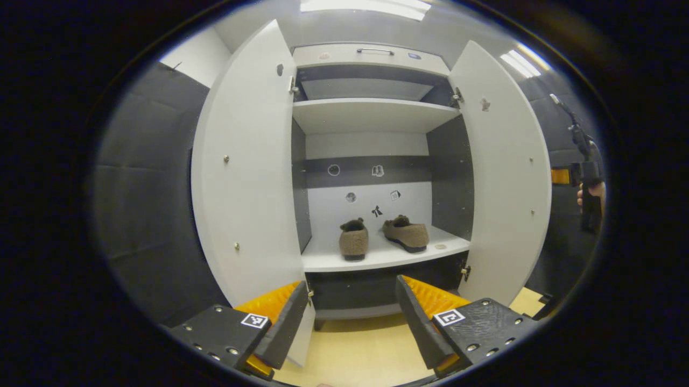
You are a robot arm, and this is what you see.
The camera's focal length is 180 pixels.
the open shoe cabinet at (x=371, y=115) distance from viewpoint ... 47.3cm
the point at (x=414, y=217) camera range ... 66.7cm
measured depth of the point at (x=484, y=192) ... 34.1cm
nearest pick (the point at (x=247, y=150), the point at (x=328, y=249)) ... the point at (x=247, y=150)
the point at (x=296, y=122) depth value ... 47.9cm
